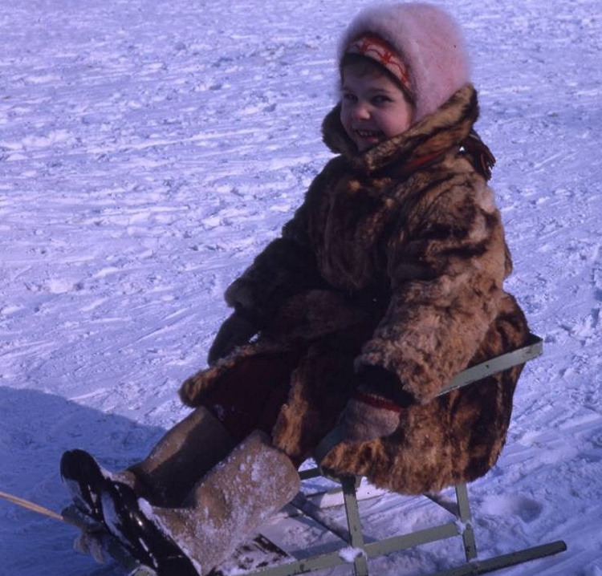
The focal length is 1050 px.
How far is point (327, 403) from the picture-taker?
2551mm

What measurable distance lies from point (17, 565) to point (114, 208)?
3.25 meters

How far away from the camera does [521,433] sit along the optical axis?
3.53 meters

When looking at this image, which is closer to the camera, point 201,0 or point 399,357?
point 399,357

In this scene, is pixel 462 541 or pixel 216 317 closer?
pixel 462 541

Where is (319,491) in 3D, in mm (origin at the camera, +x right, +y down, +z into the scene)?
(59, 633, 3258)

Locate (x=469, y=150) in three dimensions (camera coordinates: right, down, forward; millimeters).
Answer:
(424, -347, 2637)

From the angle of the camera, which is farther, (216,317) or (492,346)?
(216,317)

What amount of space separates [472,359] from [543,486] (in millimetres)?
840

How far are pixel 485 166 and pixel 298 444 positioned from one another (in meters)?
0.84

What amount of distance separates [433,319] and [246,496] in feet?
2.02

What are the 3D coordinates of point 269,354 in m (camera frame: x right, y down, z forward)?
(-0.08, 0.18, 2.77)

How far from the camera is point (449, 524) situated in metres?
2.80

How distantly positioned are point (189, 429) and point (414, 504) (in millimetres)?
878

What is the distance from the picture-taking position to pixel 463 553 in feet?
9.50

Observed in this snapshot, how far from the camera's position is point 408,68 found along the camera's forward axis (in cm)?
260

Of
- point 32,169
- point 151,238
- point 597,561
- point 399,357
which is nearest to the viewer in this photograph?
point 399,357

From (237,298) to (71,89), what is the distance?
641 cm

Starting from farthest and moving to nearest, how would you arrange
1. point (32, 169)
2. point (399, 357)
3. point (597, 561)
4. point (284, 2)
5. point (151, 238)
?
point (284, 2)
point (32, 169)
point (151, 238)
point (597, 561)
point (399, 357)

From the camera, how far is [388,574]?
2834 millimetres

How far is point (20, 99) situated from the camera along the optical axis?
856cm

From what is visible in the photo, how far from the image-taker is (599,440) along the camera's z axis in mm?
3426

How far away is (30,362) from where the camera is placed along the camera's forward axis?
4152 mm
